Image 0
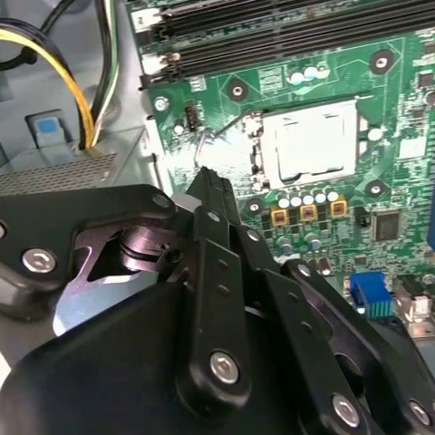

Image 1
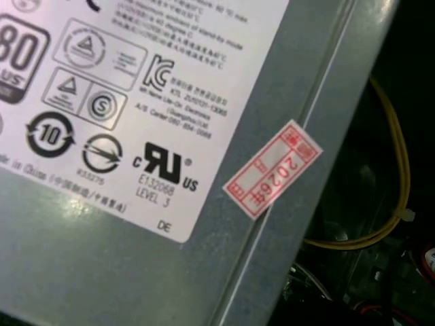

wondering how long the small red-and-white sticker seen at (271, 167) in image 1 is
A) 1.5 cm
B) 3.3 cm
A
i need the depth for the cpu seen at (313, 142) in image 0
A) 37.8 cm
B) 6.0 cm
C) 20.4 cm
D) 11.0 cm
C
